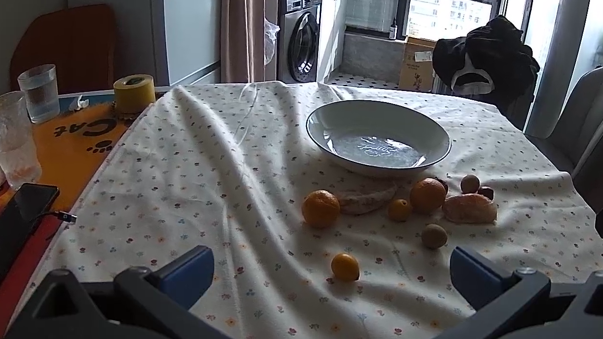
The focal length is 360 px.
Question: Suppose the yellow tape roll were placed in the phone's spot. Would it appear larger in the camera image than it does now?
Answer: yes

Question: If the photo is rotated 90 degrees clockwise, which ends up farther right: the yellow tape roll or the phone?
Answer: the yellow tape roll

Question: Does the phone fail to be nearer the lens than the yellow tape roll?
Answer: no

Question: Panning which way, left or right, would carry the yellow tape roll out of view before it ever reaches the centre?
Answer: right

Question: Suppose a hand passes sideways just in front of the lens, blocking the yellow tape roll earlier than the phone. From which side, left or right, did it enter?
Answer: right

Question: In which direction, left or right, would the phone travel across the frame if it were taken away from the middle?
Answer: left

